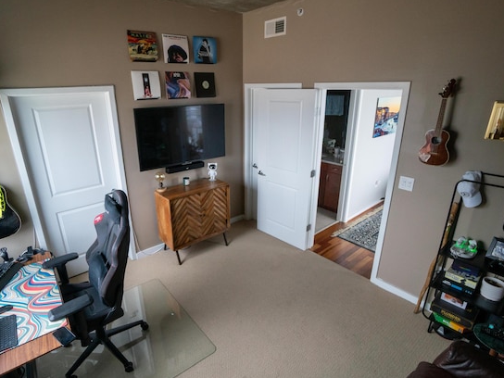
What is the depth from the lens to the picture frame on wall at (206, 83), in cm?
343.0
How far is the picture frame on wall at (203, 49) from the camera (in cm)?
332.2
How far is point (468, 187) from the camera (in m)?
2.127
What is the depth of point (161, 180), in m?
3.332
